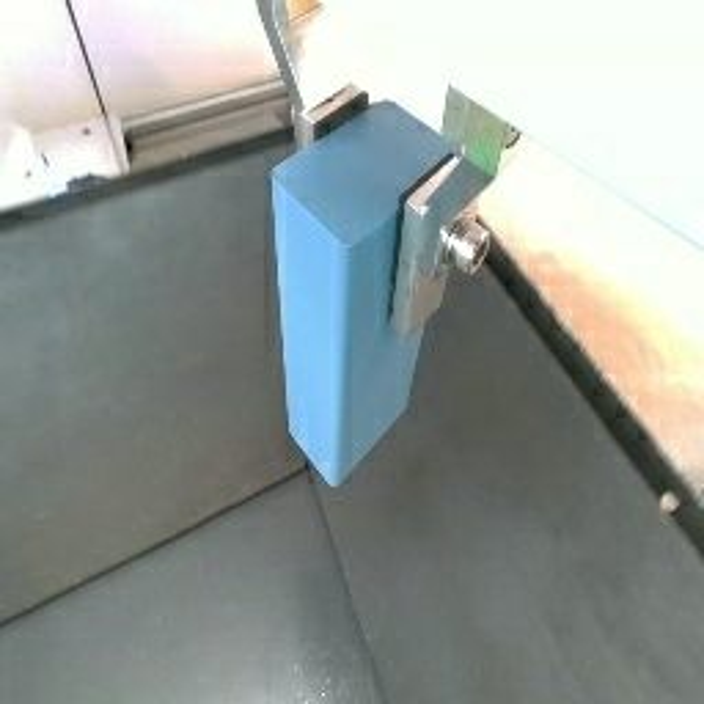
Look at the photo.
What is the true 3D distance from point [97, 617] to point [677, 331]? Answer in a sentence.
The distance is about 48.1 centimeters.
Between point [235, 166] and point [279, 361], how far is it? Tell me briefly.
~12.6 centimeters
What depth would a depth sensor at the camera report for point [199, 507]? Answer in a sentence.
It's roughly 36.4 centimeters from the lens.
